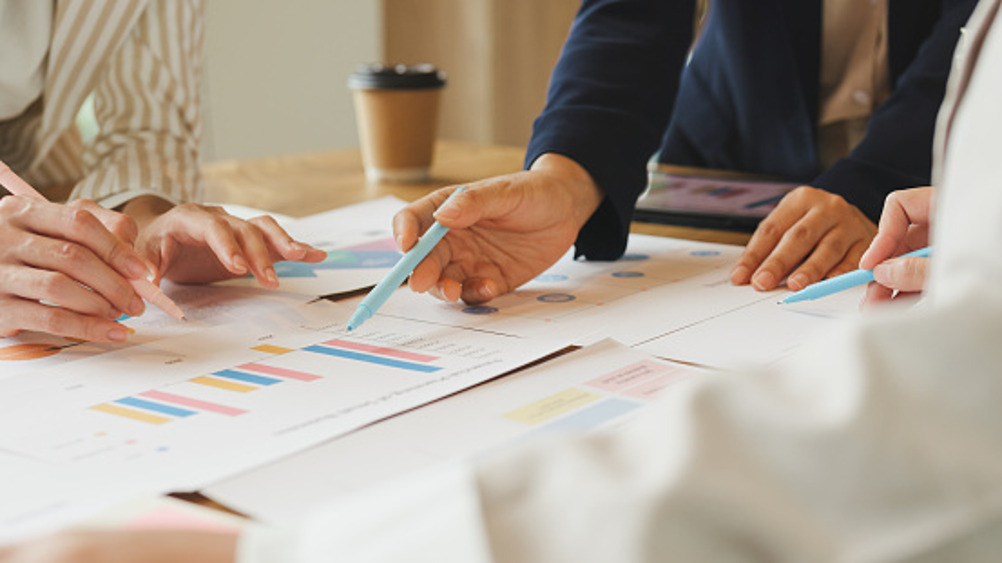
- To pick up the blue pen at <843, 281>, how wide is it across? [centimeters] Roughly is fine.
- 1 cm
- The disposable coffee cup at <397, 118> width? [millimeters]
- 79 mm
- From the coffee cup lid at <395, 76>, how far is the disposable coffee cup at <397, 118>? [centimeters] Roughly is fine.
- 4 cm
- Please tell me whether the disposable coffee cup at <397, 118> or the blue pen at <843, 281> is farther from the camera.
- the disposable coffee cup
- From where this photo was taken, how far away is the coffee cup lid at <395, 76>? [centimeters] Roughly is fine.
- 159 cm
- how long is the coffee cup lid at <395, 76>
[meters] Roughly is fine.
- 0.09 m
